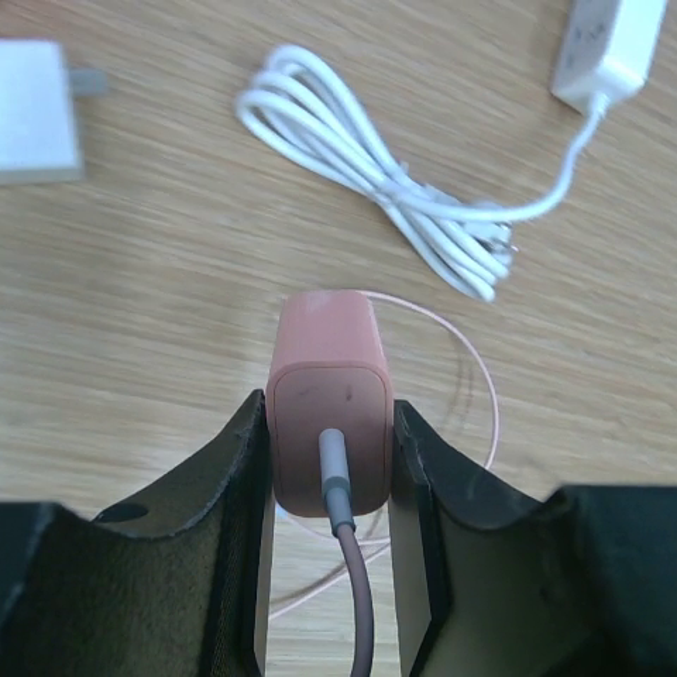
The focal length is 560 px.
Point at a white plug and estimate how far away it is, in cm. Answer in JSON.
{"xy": [608, 45], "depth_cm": 31.1}
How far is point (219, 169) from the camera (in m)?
0.283
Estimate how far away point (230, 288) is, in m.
0.285
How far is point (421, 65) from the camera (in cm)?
32.4
